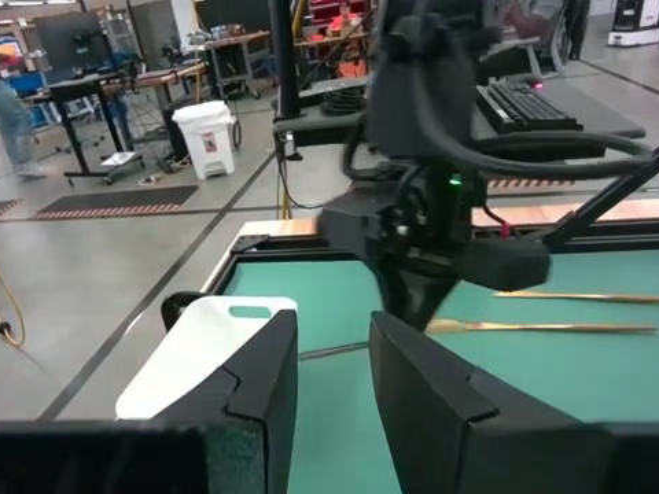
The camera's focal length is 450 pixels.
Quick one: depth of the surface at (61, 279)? 2.58m.
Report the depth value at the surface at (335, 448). 0.42m.
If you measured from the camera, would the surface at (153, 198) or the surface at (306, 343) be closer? The surface at (306, 343).
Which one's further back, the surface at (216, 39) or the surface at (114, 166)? The surface at (216, 39).
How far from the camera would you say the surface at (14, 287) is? 2.56m.
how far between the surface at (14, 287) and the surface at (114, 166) 1.88m.
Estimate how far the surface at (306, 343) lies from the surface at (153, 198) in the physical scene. 3.39m.
